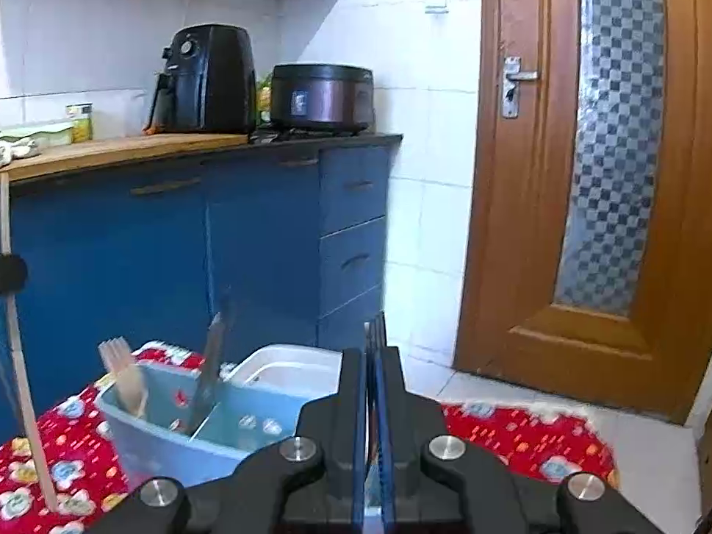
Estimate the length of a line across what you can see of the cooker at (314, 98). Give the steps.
Real size: about 31.0 cm
Edge pixels: (270, 98), (373, 98)
Size in the image = 373 - 270 = 103 px
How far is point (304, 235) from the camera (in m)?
1.157
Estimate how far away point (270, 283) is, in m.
1.077
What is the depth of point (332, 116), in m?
1.241
